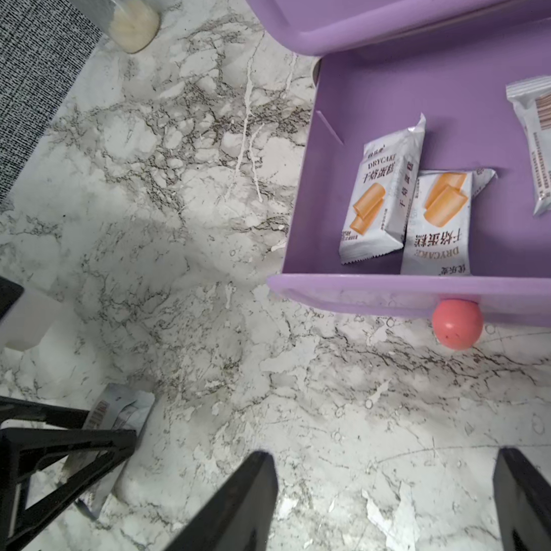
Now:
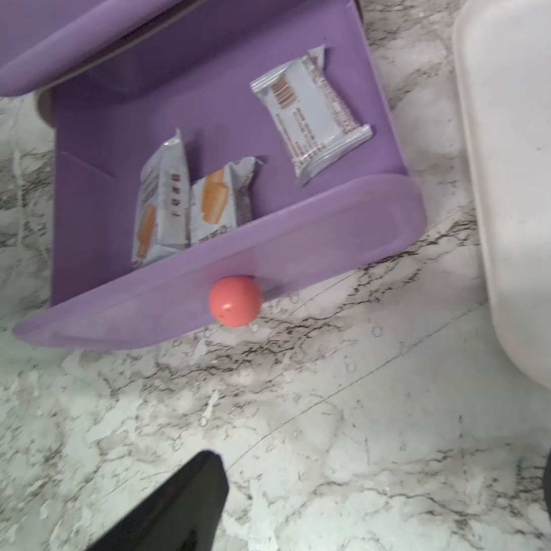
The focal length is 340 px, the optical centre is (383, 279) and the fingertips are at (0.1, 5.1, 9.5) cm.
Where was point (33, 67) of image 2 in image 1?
[338, 34]
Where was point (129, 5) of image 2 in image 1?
out of view
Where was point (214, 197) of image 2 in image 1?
[445, 200]
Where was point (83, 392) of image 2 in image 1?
[266, 323]
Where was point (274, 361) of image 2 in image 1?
[453, 381]
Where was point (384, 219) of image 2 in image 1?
out of view
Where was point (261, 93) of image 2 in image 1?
[517, 102]
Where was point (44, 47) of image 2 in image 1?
[361, 18]
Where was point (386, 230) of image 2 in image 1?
out of view
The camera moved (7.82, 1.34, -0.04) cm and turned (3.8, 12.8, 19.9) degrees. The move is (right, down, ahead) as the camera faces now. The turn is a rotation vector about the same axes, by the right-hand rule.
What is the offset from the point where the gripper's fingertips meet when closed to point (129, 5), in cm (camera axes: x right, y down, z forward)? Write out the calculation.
In image 1: out of view, so can't triangulate
Depth ≈ 15.5 cm
Right of the camera ≈ -11.6 cm
Down from the camera ≈ -11.7 cm
From the fingertips = (right, down, depth) - fingertips = (-11.6, -11.7, 15.5) - (0.1, 5.1, 9.5) = (-11.7, -16.8, 6.0) cm
Between the fingers? no
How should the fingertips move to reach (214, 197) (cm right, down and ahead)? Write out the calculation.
In image 1: (445, 200)
Lens distortion: small
Without the rotation = (445, 200) rotated by (-3.8, -12.8, -19.9) degrees = (343, 221)
Parallax in x = 343 - 214 = 129 px
Pixels from centre = 343 - 383 = -40 px
Depth = (focal length * move right - pixels from centre * move ahead) / parallax = (340 * 7.82 - (-40) * (-0.04)) / 129 = (2658.8 - 1.6) / 129 = 2657.2 / 129 = 20.6 cm
Right of the camera ≈ -10.2 cm
Down from the camera ≈ -4.6 cm
From the fingertips = (right, down, depth) - fingertips = (-10.2, -4.6, 20.6) - (0.1, 5.1, 9.5) = (-10.3, -9.7, 11.1) cm
Between the fingers? no
